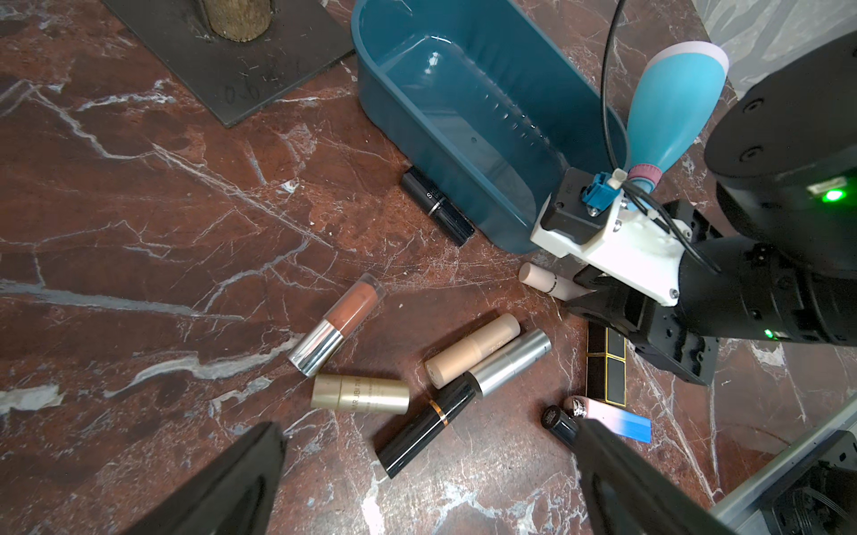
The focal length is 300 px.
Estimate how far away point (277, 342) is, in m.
0.207
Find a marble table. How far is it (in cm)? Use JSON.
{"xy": [139, 232], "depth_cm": 19.7}
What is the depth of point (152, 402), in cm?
17.8
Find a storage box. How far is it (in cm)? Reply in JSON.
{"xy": [463, 117], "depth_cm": 30.5}
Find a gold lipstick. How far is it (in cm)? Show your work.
Location: (360, 393)
Edge pixels: (312, 390), (408, 397)
Size in pixels = sqrt((408 - 312)**2 + (397 - 390)**2) = 96 px
Actual size ~ 6.3 cm
Distance from the camera = focal length * actual size / size in pixels = 300 * 6.3 / 96 = 19.7 cm
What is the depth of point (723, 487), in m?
0.298
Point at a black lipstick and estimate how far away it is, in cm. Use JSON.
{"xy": [438, 206], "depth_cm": 25.3}
